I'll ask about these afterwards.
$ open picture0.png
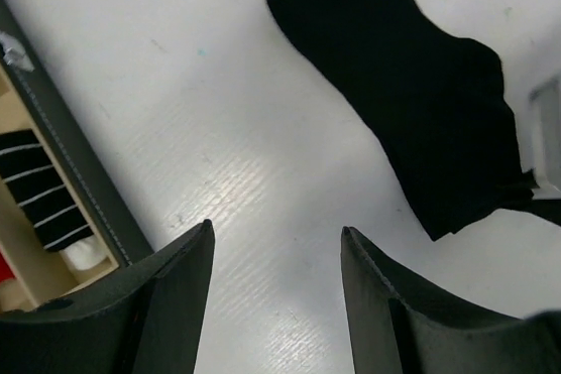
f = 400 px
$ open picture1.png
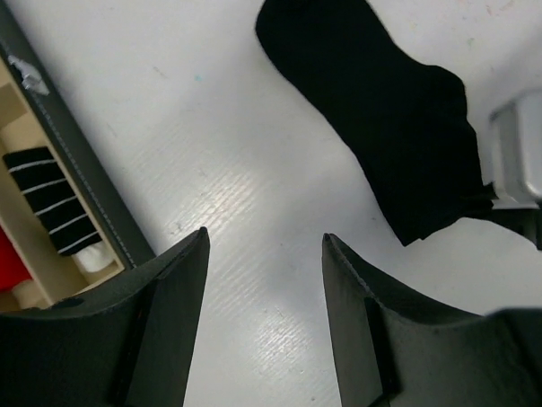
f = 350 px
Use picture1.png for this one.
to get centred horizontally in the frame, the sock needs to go right.
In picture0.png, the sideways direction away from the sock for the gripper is right.
